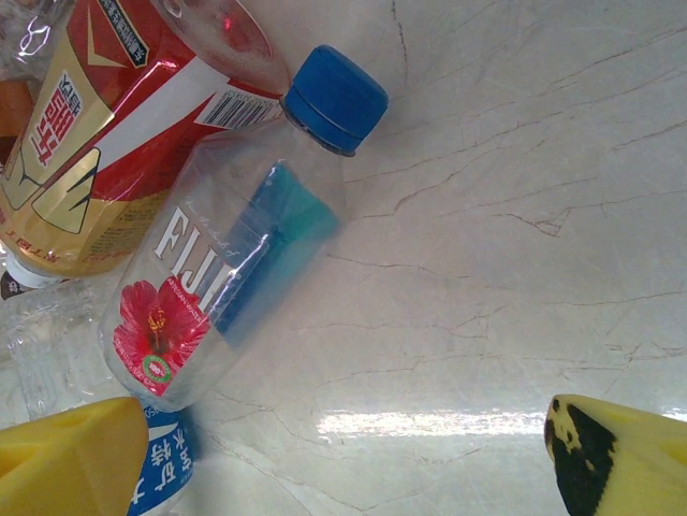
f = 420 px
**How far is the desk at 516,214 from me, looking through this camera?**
That's 146 millimeters.

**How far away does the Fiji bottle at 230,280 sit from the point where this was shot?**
Maybe 142 millimeters.

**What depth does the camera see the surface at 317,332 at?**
Its depth is about 192 millimeters.

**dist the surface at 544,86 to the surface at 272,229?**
101 millimeters

